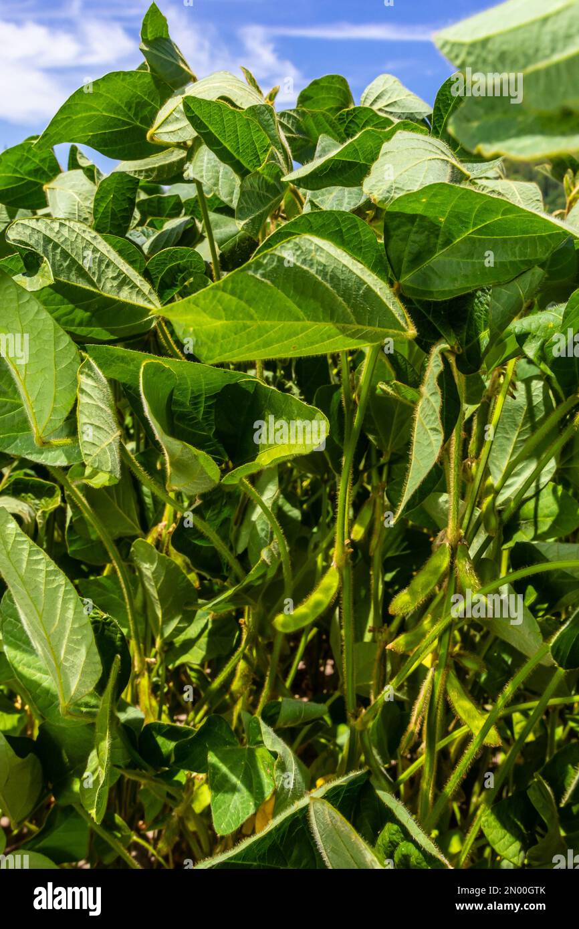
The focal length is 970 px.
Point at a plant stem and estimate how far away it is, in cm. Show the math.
Location: (345, 537)
Edge pixels: (348, 767), (371, 347)
Apparent span = √((371 − 348)² + (767 − 347)²) = 421 px
Physical span ≈ 22.1 cm
Depth = focal length × physical span / apparent span = 970 × 22.1 / 421 = 50.9 cm
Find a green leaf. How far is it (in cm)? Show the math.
Location: (293, 303)
Edge pixels: (172, 321), (388, 288)
Apparent span = √((388 − 172)² + (321 − 288)²) = 219 px
Physical span ≈ 9.2 cm
Depth = focal length × physical span / apparent span = 970 × 9.2 / 219 = 40.7 cm
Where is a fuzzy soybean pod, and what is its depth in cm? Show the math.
Location: (422, 581)
Edge pixels: (395, 615), (450, 548)
Apparent span = √((450 − 395)² + (615 − 548)²) = 87 px
Physical span ≈ 4.4 cm
Depth = focal length × physical span / apparent span = 970 × 4.4 / 87 = 49.1 cm
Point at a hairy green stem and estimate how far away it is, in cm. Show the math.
Location: (112, 557)
Edge pixels: (59, 467), (144, 670)
Apparent span = √((144 − 59)² + (670 − 467)²) = 220 px
Physical span ≈ 12.3 cm
Depth = focal length × physical span / apparent span = 970 × 12.3 / 220 = 54.2 cm
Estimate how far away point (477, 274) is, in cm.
44.0
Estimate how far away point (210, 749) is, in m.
0.532
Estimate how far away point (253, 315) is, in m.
0.403
